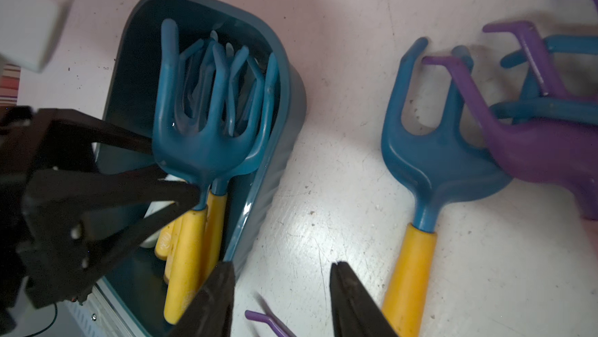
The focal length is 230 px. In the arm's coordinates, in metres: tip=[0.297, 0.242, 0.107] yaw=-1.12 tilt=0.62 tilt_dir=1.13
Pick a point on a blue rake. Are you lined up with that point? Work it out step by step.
Blue rake: pixel (196, 150)
Where the gripper would land if it went straight down: (338, 214)
Gap right in the image ≈ -0.093 m
Gap up in the image ≈ 0.047 m
Image right, in the arm's axes = (cos(yaw), sin(yaw)) = (cos(-1.12), sin(-1.12)) = (0.436, -0.900)
Image up, in the arm's axes = (-sin(yaw), cos(yaw)) = (0.900, 0.436)
Move = gap right · image right + gap up · image up = -0.093 · (0.436, -0.900) + 0.047 · (0.900, 0.436) = (0.002, 0.104) m
New position = tip + move = (0.297, 0.242) + (0.002, 0.104) = (0.299, 0.346) m
Length of the move = √(0.002² + 0.104²) = 0.104 m
Lined up (within 0.02 m)? 0.104 ≥ 0.02, so no
